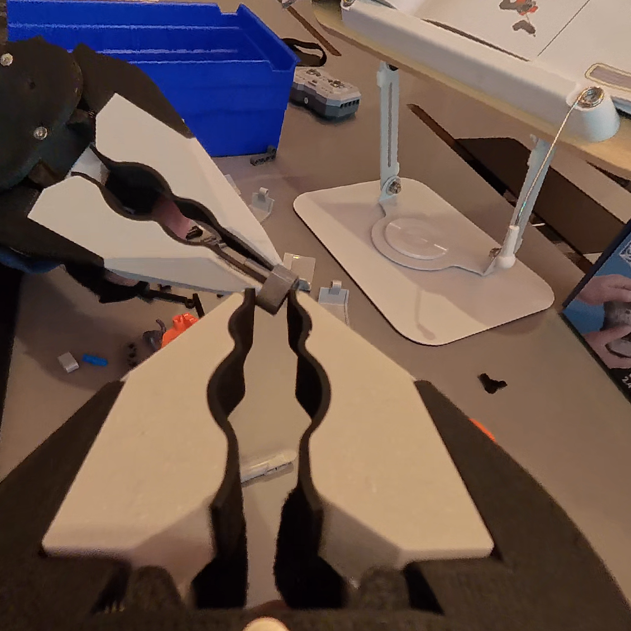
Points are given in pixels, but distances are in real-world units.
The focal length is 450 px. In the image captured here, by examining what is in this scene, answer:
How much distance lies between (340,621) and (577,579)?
0.111 feet

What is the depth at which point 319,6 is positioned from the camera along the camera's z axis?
383 millimetres

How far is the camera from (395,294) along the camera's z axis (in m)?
0.39

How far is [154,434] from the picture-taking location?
0.08 m

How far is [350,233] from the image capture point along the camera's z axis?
44.6 centimetres

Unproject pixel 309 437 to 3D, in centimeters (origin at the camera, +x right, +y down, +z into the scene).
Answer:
(-0.1, 2.2, 8.1)

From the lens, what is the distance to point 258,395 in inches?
11.77

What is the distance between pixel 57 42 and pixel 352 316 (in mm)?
497

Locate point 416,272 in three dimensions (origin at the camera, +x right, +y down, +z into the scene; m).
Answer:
(0.089, -0.037, 0.416)

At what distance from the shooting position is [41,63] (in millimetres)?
184

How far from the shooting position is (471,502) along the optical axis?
71mm

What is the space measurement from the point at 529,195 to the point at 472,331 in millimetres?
108

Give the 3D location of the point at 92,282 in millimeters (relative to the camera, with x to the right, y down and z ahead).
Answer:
(-102, -15, 199)

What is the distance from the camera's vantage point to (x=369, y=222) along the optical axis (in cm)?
46.2

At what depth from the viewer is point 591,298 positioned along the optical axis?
1.249 feet
